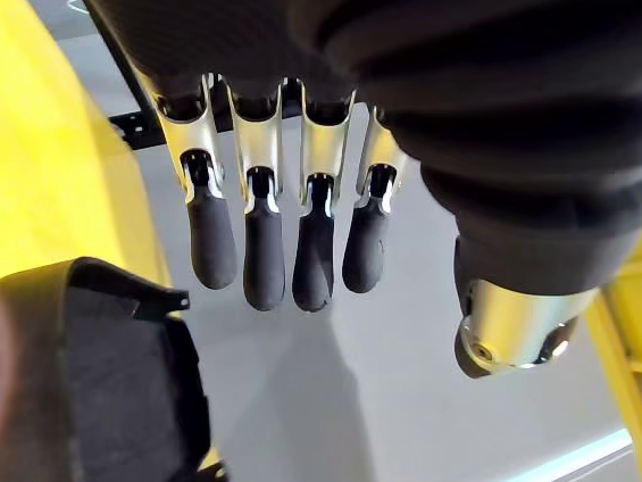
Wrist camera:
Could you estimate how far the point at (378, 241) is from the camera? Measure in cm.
15.1 centimeters
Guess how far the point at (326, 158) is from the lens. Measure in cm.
13.1 centimeters
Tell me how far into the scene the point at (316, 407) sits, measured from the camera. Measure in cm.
75.3 centimeters
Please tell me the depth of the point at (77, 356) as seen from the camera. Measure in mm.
126 millimeters
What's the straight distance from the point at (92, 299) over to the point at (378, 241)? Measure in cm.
11.9 centimeters
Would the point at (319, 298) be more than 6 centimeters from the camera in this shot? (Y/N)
Y
